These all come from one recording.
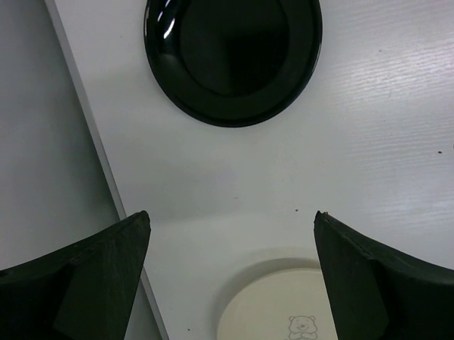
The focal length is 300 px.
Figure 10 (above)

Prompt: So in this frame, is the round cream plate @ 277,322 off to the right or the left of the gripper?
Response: right

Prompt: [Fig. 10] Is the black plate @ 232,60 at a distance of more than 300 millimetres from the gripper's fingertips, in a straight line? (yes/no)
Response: No

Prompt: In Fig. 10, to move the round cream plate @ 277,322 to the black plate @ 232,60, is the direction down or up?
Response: up

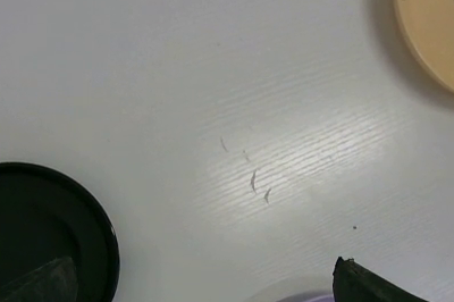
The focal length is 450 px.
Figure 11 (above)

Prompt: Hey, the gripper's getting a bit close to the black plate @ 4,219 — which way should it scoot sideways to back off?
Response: right

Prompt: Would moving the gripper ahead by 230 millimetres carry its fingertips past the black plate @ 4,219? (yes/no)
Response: Yes

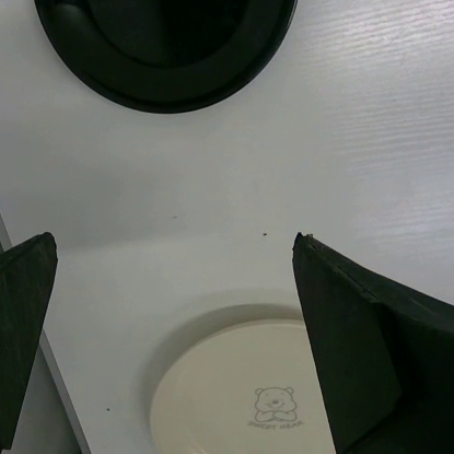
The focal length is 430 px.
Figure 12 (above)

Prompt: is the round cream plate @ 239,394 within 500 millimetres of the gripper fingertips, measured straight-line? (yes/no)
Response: Yes

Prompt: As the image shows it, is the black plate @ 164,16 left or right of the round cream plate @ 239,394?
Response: left

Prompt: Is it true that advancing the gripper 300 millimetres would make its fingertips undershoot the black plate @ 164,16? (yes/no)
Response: No

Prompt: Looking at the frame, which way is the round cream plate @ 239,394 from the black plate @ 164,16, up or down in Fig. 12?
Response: down

